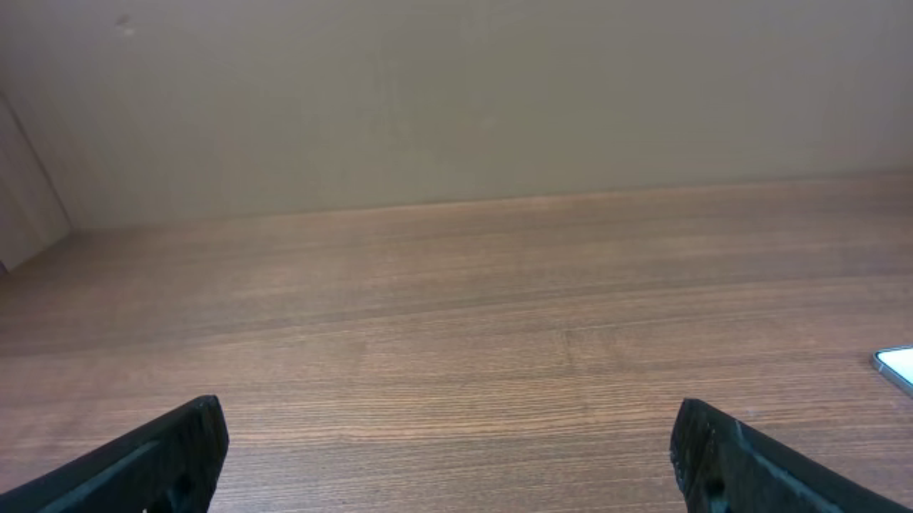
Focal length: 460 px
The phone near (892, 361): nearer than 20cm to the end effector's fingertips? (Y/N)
N
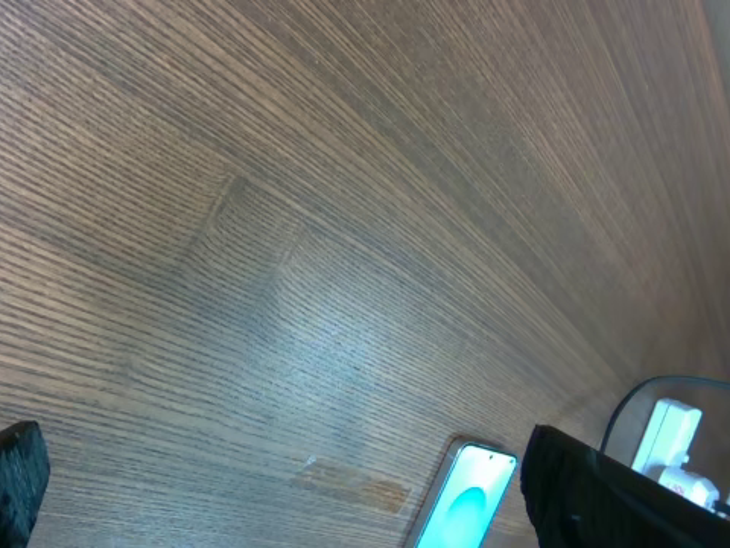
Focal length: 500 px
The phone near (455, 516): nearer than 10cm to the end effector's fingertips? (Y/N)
N
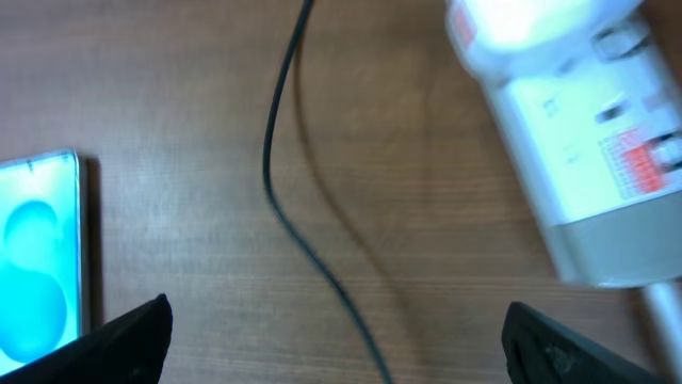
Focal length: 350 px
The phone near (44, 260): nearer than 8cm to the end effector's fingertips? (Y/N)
N
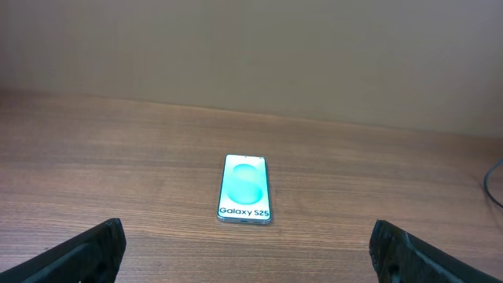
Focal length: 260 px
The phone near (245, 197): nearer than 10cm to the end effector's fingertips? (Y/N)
N
